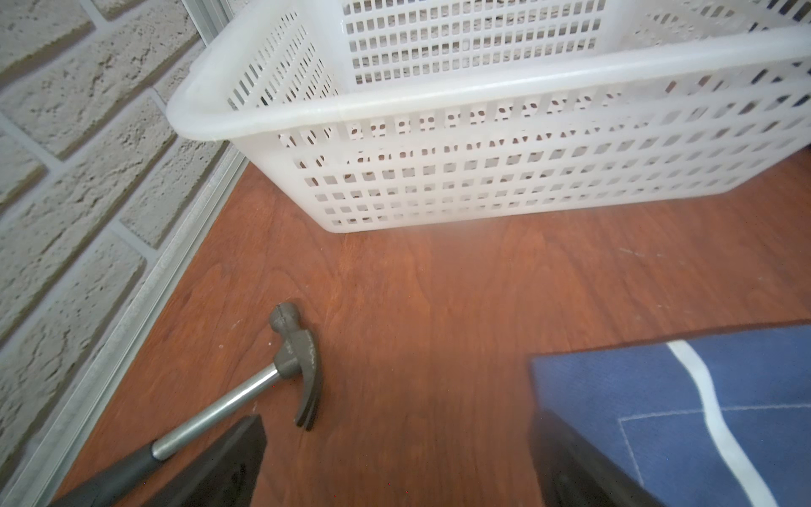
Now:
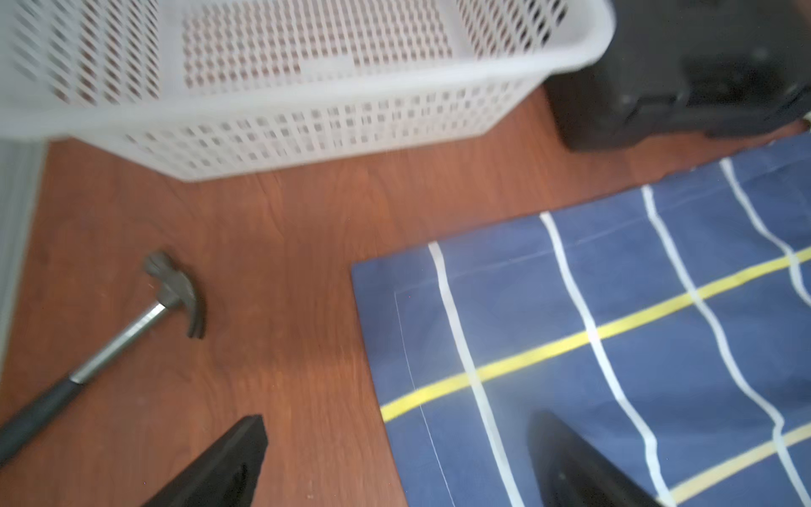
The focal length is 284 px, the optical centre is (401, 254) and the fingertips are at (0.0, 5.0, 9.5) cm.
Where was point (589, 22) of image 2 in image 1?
out of view
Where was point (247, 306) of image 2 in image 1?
[375, 394]
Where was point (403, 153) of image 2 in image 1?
[591, 213]
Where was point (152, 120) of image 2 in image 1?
[314, 128]
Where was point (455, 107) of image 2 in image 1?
[694, 141]
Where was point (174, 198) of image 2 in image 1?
[315, 250]
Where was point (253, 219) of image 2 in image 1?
[395, 280]
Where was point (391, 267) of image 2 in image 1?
[604, 373]
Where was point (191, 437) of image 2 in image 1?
out of view
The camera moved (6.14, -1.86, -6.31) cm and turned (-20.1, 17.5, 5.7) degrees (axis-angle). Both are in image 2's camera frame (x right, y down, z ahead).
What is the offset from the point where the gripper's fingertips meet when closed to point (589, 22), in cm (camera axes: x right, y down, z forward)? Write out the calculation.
Same point in image 1: out of view, so can't triangulate
Depth by eye ≈ 18.2 cm
Right of the camera ≈ 12.1 cm
Down from the camera ≈ -14.0 cm
From the fingertips = (right, down, depth) - fingertips = (12.1, -14.0, 18.2) - (0.0, 5.0, 9.5) = (12.1, -19.0, 8.7) cm
If I closed now, would that point be between the fingertips? no
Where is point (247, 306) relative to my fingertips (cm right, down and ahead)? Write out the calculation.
Same point in image 1: (375, 394)
Lens distortion: small
Without the rotation = (375, 394) rotated by (20.1, -17.5, -5.7) degrees = (298, 295)
Shift in x = 298 - 247 = 51 px
Pixels from centre = 298 - 401 = -103 px
Depth = (focal length × move right - pixels from centre × move ahead) / shift = (284 × 6.14 - (-103) × (-6.31)) / 51 = (1743.76 - 649.93) / 51 = 1093.83 / 51 = 21.4 cm
Right of the camera ≈ -11.6 cm
Down from the camera ≈ 3.7 cm
From the fingertips = (right, down, depth) - fingertips = (-11.6, 3.7, 21.4) - (0.0, 5.0, 9.5) = (-11.6, -1.3, 11.9) cm
If I closed now, would that point be between the fingertips? no
